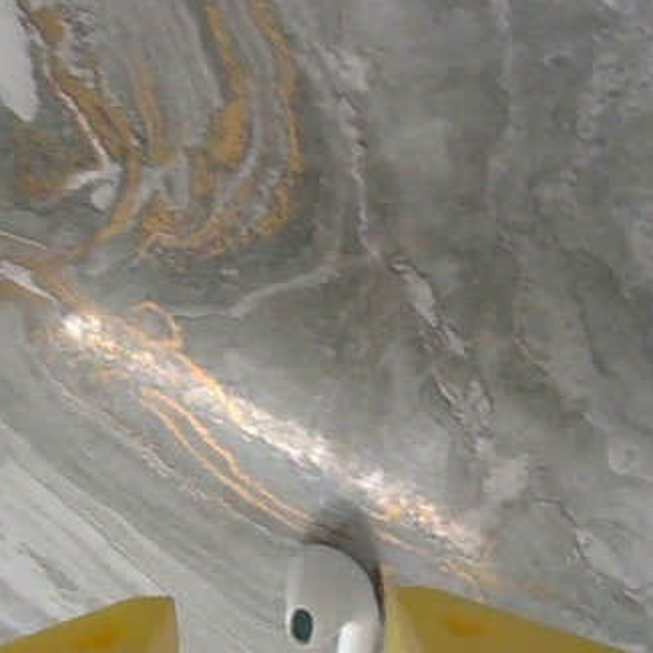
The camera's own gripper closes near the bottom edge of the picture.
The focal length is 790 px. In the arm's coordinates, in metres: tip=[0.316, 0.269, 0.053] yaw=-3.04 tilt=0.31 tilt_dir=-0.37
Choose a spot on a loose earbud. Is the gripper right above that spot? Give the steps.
Loose earbud: at (326, 621)
Where the gripper would land: (343, 480)
Offset right in the picture ≈ -0.001 m
Offset up in the picture ≈ -0.020 m
Picture right, in the arm's axes = (cos(yaw), sin(yaw)) = (cos(-3.04), sin(-3.04)) = (-0.995, -0.101)
Picture up, in the arm's axes = (-sin(yaw), cos(yaw)) = (0.101, -0.995)
Move = offset right * picture right + offset up * picture up = -0.001 * (-0.995, -0.101) + (-0.020) * (0.101, -0.995) = (-0.001, 0.020) m
New position = tip + move = (0.316, 0.269) + (-0.001, 0.020) = (0.315, 0.289) m
Distance to move = sqrt((-0.001)^2 + 0.020^2) = 0.02002 m
Lined up (within 0.02 m)? 0.02002 >= 0.02, so no
